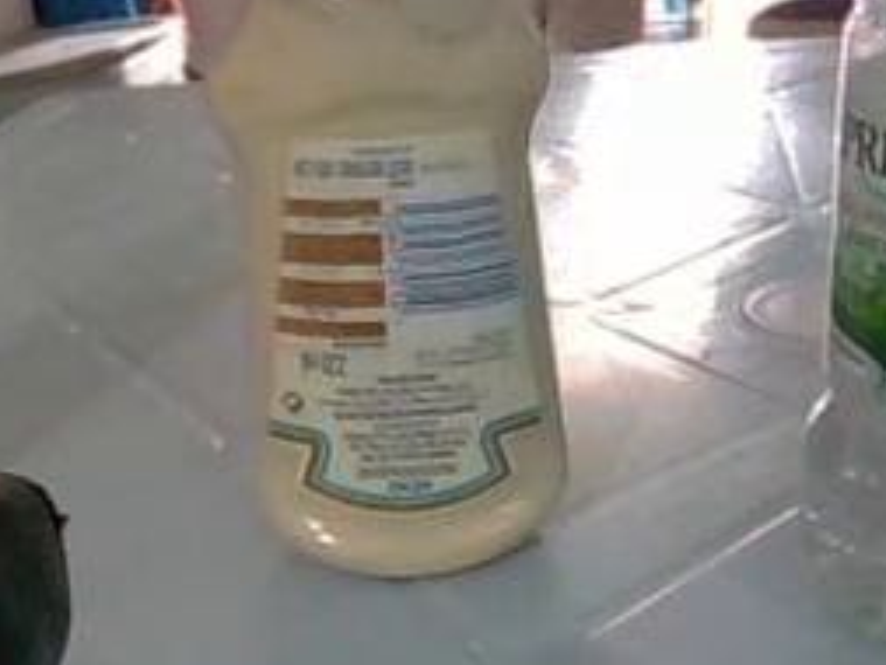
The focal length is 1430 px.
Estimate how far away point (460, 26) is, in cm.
23.4
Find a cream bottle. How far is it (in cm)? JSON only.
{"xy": [390, 176], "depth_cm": 23.8}
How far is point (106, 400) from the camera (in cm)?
38.0
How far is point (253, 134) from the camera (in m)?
0.240
